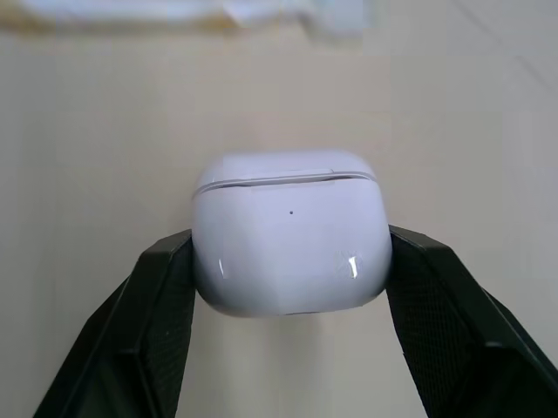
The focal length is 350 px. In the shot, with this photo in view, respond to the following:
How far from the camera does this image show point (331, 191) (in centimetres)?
8.4

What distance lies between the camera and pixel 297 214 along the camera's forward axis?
0.081 metres

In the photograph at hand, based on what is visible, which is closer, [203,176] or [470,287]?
[470,287]

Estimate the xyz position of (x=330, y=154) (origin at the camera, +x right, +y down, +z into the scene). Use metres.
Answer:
(0.015, -0.014, 0.090)

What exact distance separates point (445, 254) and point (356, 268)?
19mm

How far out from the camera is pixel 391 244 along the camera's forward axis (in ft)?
0.283

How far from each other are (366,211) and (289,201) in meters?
0.019

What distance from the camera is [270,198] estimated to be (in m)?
0.081

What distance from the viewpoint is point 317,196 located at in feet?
0.271

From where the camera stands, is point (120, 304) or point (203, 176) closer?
point (120, 304)

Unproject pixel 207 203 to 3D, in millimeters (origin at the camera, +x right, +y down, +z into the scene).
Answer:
(-16, -1, 84)

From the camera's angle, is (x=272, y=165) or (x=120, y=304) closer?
(x=120, y=304)

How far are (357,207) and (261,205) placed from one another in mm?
23

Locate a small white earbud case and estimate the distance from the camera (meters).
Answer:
(292,245), 0.078 meters

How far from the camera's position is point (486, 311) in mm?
60

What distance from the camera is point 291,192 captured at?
8.2 cm

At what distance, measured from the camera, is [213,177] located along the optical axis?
8.6 cm
